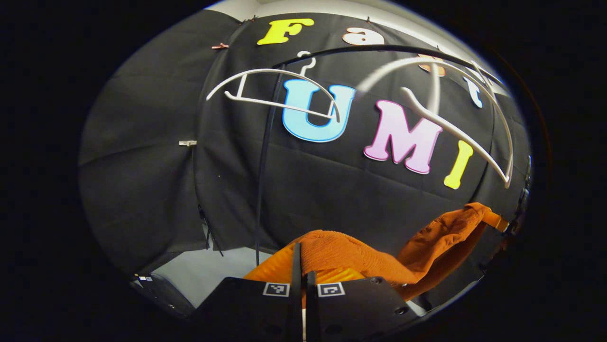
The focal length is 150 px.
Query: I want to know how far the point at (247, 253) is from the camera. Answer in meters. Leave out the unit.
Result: 1.037
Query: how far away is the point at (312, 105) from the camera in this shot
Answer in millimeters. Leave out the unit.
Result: 565
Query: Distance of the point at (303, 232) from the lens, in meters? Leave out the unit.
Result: 0.835
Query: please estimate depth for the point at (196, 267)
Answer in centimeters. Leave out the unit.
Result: 72.5
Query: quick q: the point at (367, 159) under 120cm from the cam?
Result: yes
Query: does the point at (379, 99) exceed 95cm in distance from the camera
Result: no
